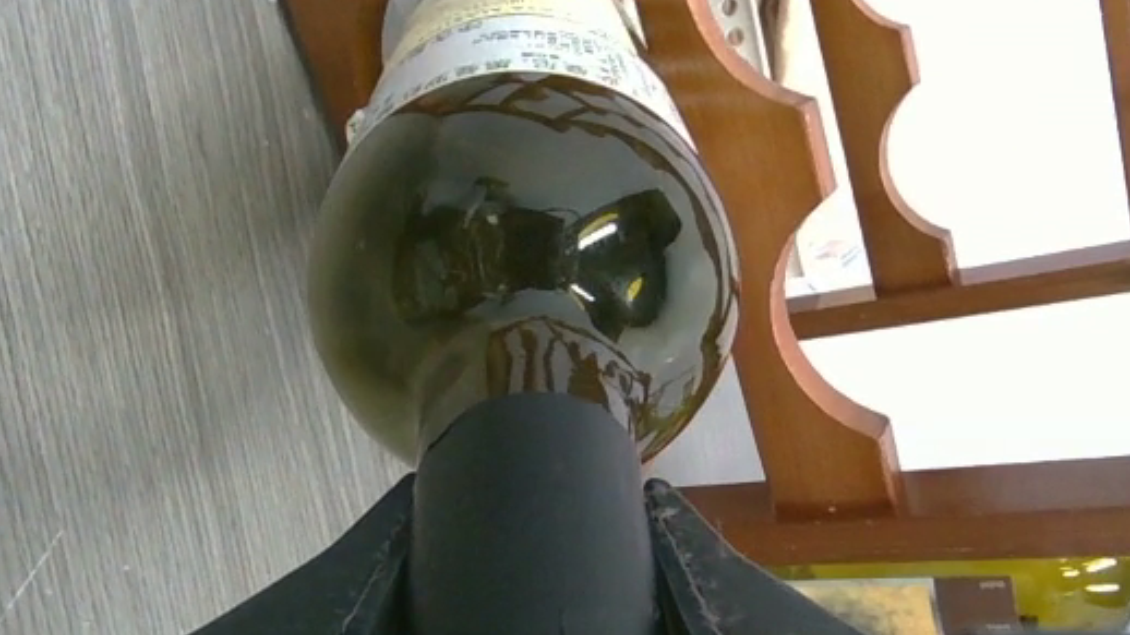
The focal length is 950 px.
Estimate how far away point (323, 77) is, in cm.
29.9
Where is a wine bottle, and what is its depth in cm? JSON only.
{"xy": [524, 269], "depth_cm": 13.5}
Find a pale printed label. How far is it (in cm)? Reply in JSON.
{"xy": [518, 18], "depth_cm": 17.2}
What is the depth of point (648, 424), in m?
0.14
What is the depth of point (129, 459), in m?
0.23
